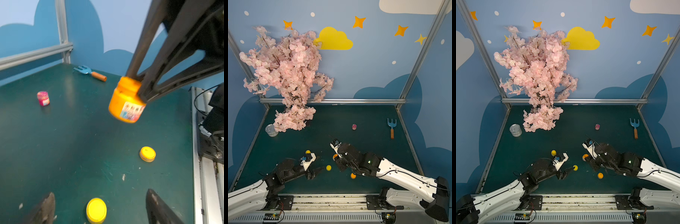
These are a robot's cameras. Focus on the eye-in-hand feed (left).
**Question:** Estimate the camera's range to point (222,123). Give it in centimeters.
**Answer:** 32.6 cm

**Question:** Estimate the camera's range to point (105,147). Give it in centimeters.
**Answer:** 29.6 cm

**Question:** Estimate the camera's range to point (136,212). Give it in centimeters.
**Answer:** 20.1 cm

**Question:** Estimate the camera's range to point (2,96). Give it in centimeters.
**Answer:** 39.7 cm

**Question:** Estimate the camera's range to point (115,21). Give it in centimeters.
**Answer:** 59.3 cm

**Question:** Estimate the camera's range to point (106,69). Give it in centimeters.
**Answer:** 71.2 cm

